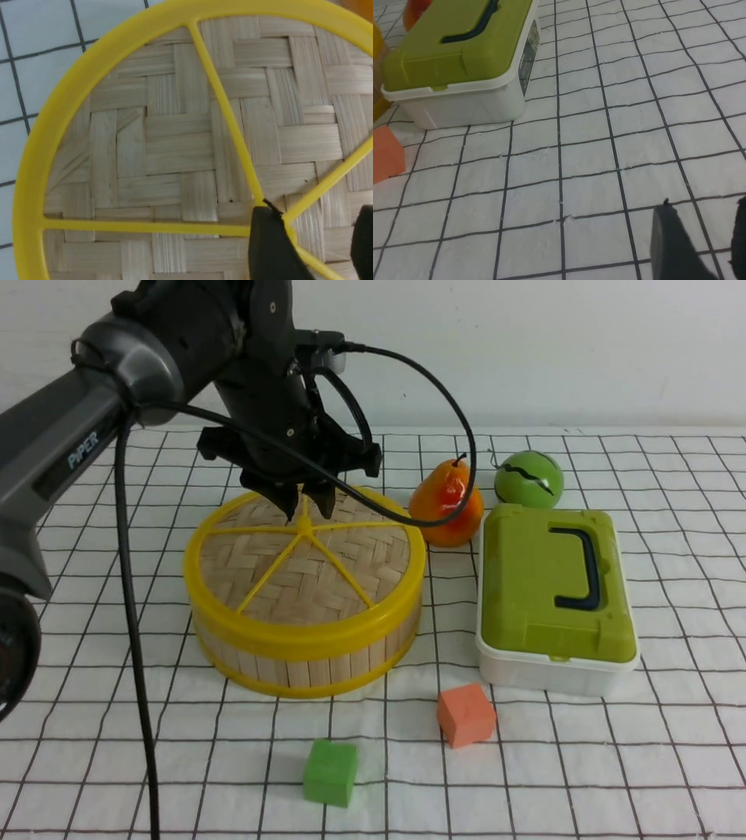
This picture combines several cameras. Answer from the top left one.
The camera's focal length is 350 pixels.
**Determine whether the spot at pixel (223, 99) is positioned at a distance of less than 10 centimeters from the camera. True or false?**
False.

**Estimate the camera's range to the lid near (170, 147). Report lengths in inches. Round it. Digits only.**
6

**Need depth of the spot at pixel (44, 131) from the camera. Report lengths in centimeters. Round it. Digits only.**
16

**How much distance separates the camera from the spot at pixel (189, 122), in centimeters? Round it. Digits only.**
15

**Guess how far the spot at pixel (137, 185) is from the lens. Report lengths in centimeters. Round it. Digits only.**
15

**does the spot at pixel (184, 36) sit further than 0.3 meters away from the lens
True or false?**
False.

